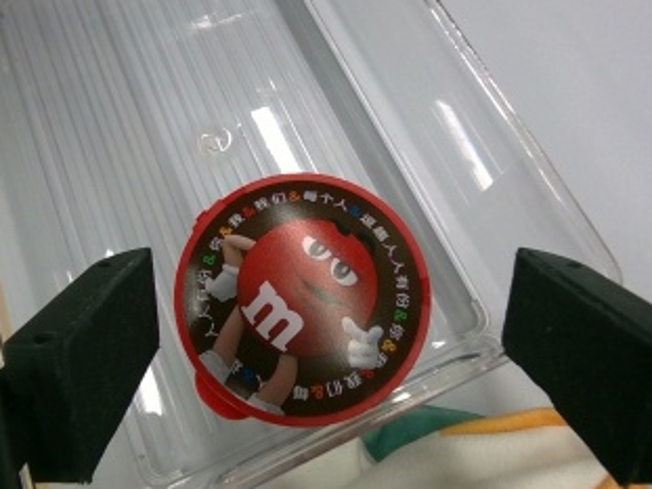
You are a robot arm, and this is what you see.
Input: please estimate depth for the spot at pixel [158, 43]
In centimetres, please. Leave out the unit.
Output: 22.3
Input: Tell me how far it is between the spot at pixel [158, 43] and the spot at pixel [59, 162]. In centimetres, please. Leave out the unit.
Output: 7.8
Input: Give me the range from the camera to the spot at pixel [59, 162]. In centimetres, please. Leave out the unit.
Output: 19.9
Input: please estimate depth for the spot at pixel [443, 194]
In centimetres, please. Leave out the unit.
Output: 21.1
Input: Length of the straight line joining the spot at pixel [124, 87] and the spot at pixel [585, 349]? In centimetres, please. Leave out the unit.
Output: 21.7
